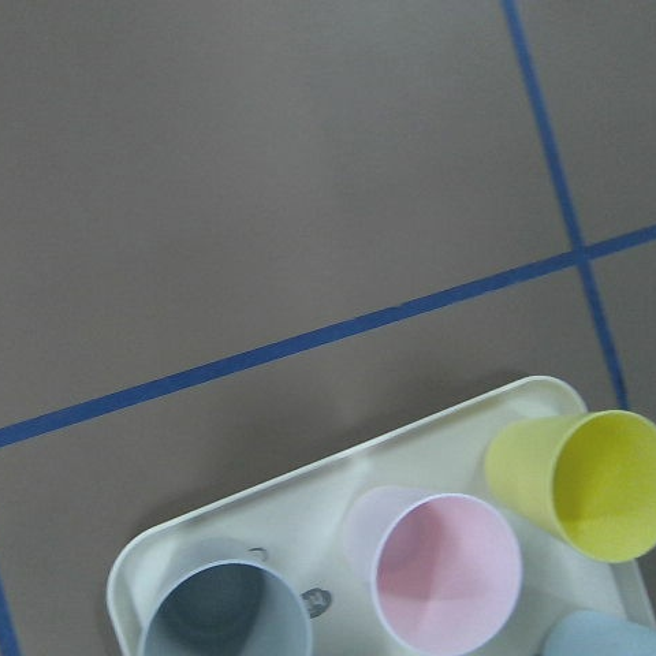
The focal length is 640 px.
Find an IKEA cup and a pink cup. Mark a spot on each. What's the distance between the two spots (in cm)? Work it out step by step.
IKEA cup: at (592, 477), depth ~ 37.3 cm
Pink cup: at (435, 556), depth ~ 36.3 cm
Difference in the image plane ~ 10.4 cm
Depth difference = 37.3 - 36.3 = 1.0 cm
Total distance = sqrt(difference in the image plane**2 + depth difference**2) = sqrt(10.4**2 + 1.0**2) = 10.4 cm
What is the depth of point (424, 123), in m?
0.41
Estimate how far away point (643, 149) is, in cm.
43.7
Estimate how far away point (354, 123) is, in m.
0.40
